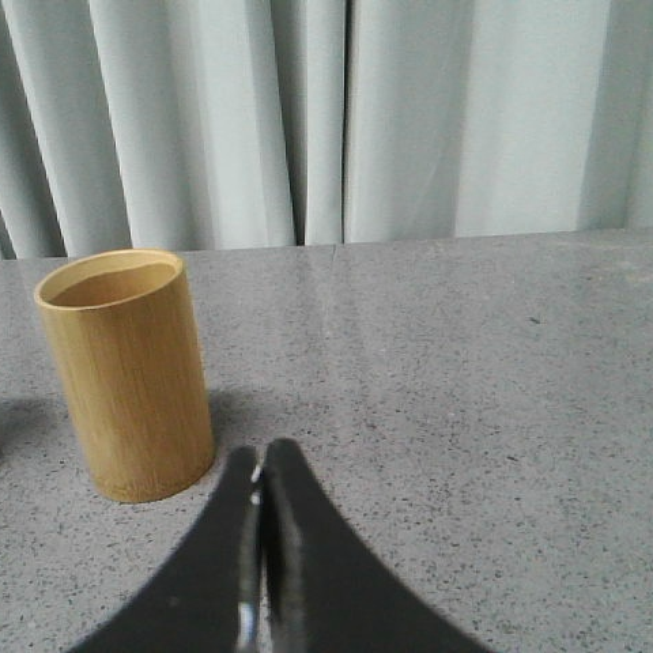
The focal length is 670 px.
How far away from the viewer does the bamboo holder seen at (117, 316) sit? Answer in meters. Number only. 0.335
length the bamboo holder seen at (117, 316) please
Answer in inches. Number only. 5.8
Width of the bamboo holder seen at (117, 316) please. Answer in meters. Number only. 0.076
